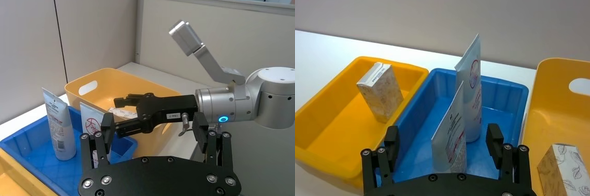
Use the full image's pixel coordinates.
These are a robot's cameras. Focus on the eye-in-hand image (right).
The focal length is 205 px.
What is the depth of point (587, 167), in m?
0.313
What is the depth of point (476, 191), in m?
0.109
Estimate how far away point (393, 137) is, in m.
0.169
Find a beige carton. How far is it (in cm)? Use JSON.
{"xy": [378, 91], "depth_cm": 34.5}
